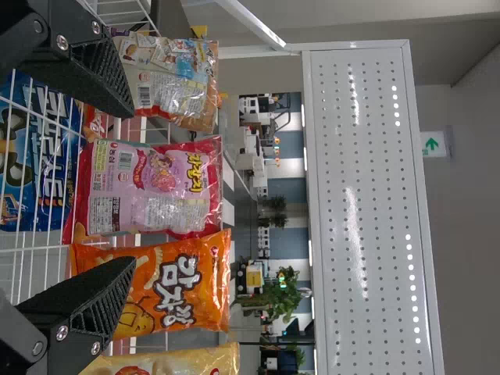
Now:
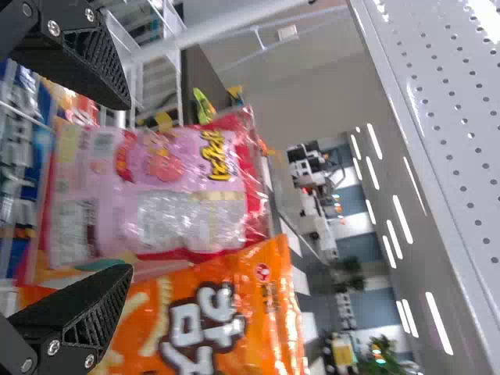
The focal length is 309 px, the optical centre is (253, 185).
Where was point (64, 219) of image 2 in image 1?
[98, 208]
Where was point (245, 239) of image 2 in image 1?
[205, 226]
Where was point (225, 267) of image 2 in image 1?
[193, 246]
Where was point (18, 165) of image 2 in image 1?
[52, 155]
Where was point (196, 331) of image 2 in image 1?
[174, 279]
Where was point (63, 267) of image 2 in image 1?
[95, 234]
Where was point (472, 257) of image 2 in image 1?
[322, 256]
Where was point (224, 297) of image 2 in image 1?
[191, 262]
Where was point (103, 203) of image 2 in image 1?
[124, 201]
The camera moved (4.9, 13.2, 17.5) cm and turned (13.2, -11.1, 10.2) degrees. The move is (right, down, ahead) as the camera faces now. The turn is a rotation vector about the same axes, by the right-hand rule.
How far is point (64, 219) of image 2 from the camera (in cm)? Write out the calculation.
Same point in image 1: (98, 208)
Lens distortion: small
Corrected for the turn = (98, 208) rotated by (-13.2, 11.1, -10.2) degrees = (173, 299)
Shift in x = 173 - 64 = 109 px
Pixels from centre = 173 - 253 = -80 px
Depth = (focal length * move right - pixels from centre * move ahead) / shift = (309 * 4.9 - (-80) * 17.5) / 109 = (1514.1 - (-1400)) / 109 = 2914.1 / 109 = 26.7 cm
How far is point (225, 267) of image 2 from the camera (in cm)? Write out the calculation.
Same point in image 1: (193, 246)
Lens distortion: small
Corrected for the turn = (193, 246) rotated by (-13.2, 11.1, -10.2) degrees = (270, 328)
Shift in y = 328 - 267 = 61 px
Pixels from centre = 328 - 185 = 143 px
Depth = (focal length * move down - pixels from centre * move ahead) / shift = (309 * 13.2 - 143 * 17.5) / 61 = (4078.8 - 2502.5) / 61 = 1576.3 / 61 = 25.8 cm
